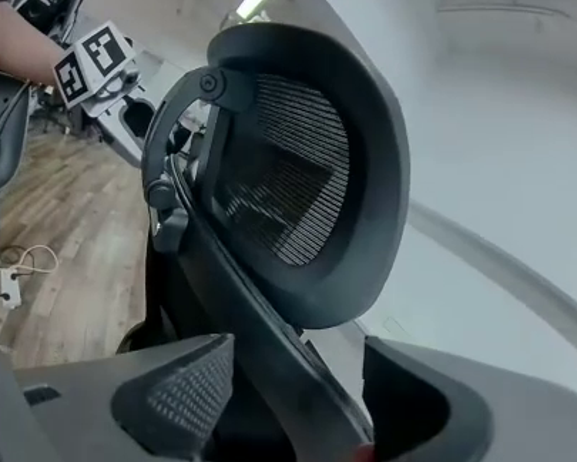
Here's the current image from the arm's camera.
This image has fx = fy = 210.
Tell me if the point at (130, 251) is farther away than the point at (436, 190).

yes

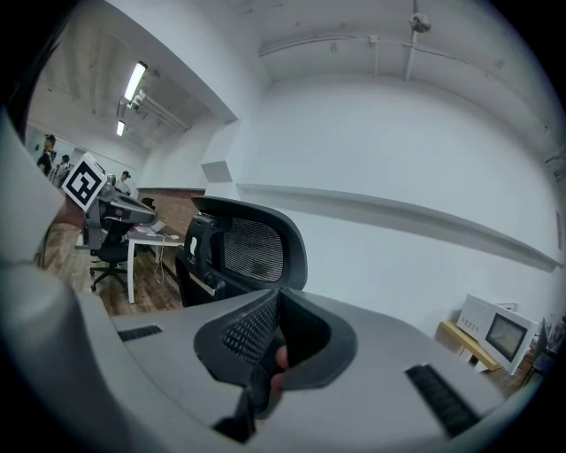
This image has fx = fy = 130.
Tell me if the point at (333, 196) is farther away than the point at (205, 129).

no

